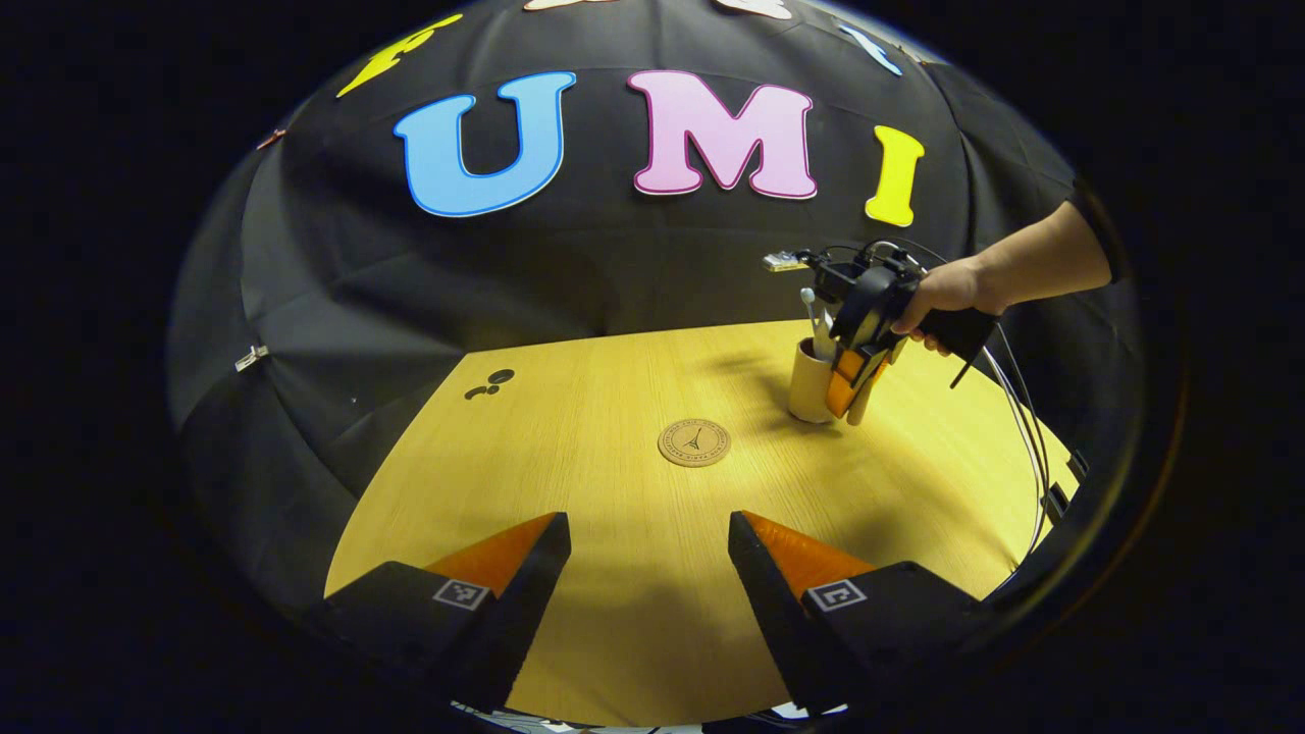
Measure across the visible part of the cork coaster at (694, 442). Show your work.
True size: about 8.9 cm
Edge pixels: (658, 443), (730, 443)
Size in the image = 730 - 658 = 72 px
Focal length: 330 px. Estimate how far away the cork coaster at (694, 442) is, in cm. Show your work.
Distance from the camera = focal length * true size / size in the image = 330 * 8.9 / 72 = 40.8 cm
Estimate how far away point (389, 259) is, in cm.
44.1
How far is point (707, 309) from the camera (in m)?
0.656
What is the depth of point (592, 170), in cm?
43.4
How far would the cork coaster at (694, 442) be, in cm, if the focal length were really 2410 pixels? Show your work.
Distance from the camera = focal length * true size / size in the image = 2410 * 8.9 / 72 = 297.9 cm
